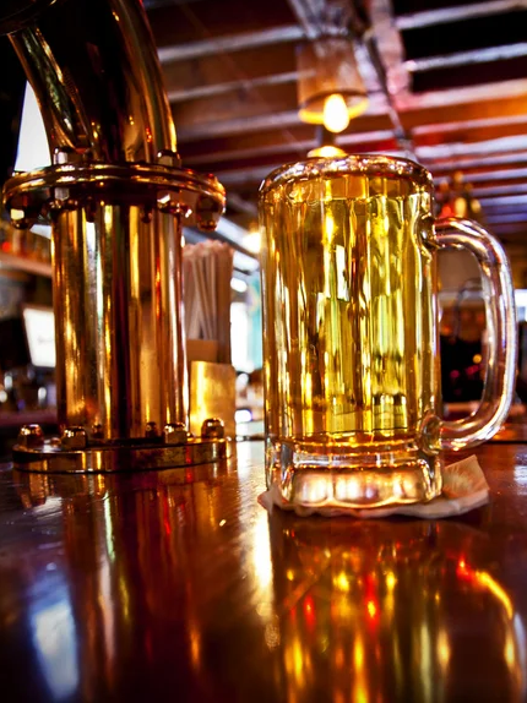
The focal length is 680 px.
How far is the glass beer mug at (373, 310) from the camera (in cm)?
52.2
